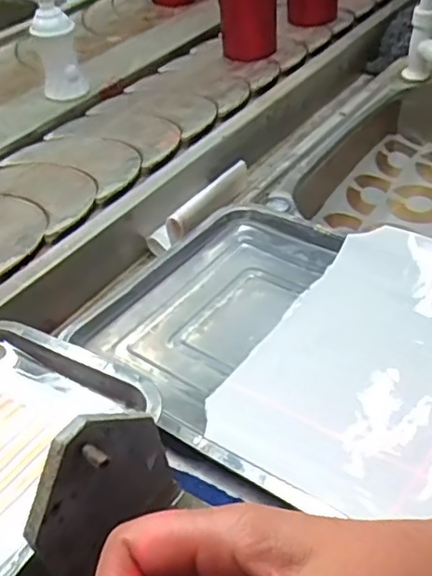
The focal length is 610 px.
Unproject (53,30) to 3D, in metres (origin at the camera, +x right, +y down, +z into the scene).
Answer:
(-0.202, -0.317, 0.811)

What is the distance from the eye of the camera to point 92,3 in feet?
4.065

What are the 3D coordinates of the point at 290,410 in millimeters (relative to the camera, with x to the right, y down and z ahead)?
(57, 95, 459)

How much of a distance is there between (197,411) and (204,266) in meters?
0.187

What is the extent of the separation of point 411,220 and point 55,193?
42.7 cm

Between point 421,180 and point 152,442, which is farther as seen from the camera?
point 421,180

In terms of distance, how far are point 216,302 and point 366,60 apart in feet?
2.037

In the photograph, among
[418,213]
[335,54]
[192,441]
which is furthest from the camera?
[335,54]

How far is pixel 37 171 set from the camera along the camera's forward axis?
76.8cm

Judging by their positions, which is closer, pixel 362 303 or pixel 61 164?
pixel 362 303

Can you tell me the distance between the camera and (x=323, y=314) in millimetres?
538

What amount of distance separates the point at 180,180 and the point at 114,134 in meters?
0.145

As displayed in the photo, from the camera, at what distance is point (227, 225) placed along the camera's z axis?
0.658 m

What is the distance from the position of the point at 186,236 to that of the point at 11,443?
0.300 meters

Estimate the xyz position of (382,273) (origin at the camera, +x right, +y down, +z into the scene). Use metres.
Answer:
(0.154, -0.013, 0.565)

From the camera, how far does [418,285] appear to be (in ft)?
1.797

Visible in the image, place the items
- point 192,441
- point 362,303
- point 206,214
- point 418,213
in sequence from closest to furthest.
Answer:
point 192,441
point 362,303
point 206,214
point 418,213

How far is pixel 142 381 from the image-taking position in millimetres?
423

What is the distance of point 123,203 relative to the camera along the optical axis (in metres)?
0.692

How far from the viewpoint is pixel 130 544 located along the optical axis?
0.675 feet

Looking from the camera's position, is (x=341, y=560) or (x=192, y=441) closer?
(x=341, y=560)

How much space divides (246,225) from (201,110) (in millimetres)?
264

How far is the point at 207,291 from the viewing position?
59.0cm
